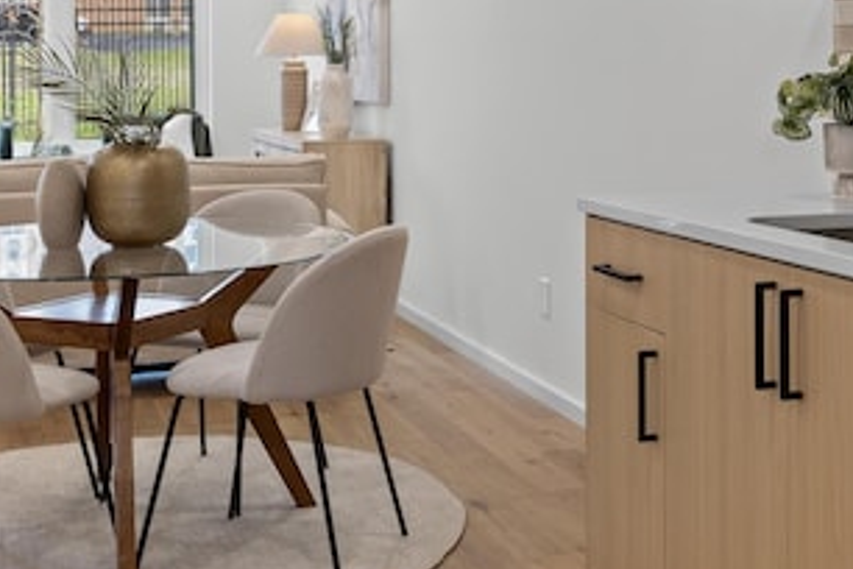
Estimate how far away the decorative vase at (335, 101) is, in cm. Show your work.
Edge pixels: (337, 64), (334, 139)
Physical size ≈ 34.1 cm
Apparent size = √((337 − 334)² + (139 − 64)²) = 75 px
Focal length ≈ 1520 px
Distance = focal length × physical size / apparent size = 1520 × 34.1 / 75 = 691.1 cm
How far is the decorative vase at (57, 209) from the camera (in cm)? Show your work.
Edge pixels: (61, 158), (59, 250)
Physical size ≈ 20.6 cm
Apparent size = √((61 − 59)² + (250 − 158)²) = 92 px
Distance = focal length × physical size / apparent size = 1520 × 20.6 / 92 = 340.3 cm
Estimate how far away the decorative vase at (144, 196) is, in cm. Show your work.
Edge pixels: (84, 196), (190, 196)
Physical size ≈ 23.9 cm
Apparent size = 190 − 84 = 106 px
Distance = focal length × physical size / apparent size = 1520 × 23.9 / 106 = 342.7 cm
